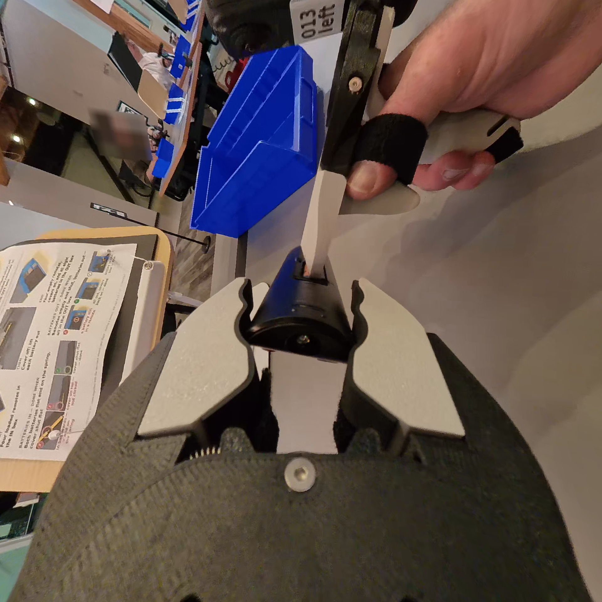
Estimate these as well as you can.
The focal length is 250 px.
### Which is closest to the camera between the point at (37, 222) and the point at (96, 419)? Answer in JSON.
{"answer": "point at (96, 419)"}

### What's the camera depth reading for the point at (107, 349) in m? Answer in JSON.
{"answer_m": 0.32}

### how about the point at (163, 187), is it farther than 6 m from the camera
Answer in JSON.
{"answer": false}

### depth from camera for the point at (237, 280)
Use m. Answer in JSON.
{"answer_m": 0.12}

